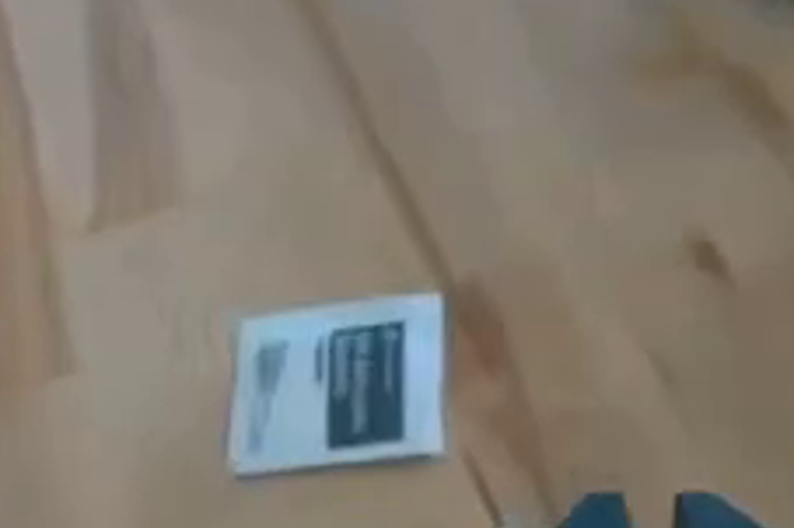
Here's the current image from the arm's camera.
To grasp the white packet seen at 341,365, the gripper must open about 5.4 cm.
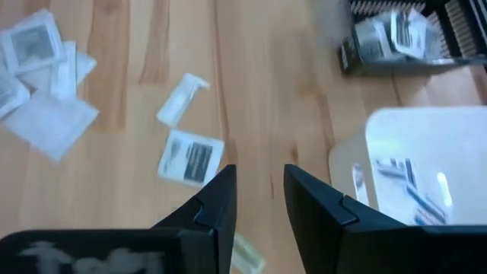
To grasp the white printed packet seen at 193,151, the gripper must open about 5.5 cm.
